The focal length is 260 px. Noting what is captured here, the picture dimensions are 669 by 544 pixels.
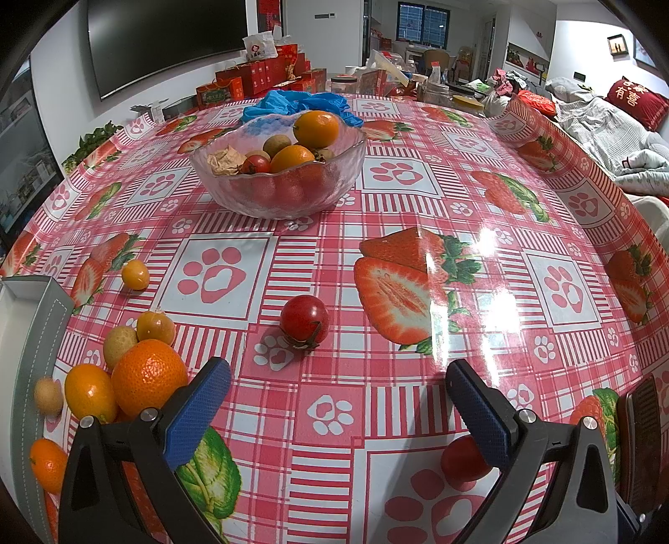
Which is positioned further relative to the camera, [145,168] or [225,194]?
[145,168]

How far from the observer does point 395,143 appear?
0.856 feet

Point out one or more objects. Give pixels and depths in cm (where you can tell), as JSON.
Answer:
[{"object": "cherry tomato", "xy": [304, 320], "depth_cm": 10.9}, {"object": "big orange", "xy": [149, 377], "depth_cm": 7.8}, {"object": "glass bowl", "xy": [278, 184]}, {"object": "desk", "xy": [418, 402], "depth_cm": 10.5}]

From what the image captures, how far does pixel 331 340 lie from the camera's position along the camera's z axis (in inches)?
4.88

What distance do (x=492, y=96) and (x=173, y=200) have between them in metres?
2.744

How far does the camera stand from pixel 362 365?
11.6 cm

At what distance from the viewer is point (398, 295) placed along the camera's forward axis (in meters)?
0.139

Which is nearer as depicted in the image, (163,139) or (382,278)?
(382,278)

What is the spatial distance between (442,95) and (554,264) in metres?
0.781

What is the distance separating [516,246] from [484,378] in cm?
11.7

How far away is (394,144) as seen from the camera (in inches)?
10.16

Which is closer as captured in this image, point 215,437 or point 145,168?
point 215,437

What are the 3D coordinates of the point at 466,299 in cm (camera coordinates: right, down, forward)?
(7.6, 0.8, 13.7)

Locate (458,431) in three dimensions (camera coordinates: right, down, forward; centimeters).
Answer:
(5.5, 6.6, 9.5)

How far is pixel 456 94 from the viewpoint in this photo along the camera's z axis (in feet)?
2.038

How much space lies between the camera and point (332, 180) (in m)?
0.146

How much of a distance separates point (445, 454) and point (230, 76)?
2.276m

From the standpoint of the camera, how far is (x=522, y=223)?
185 mm
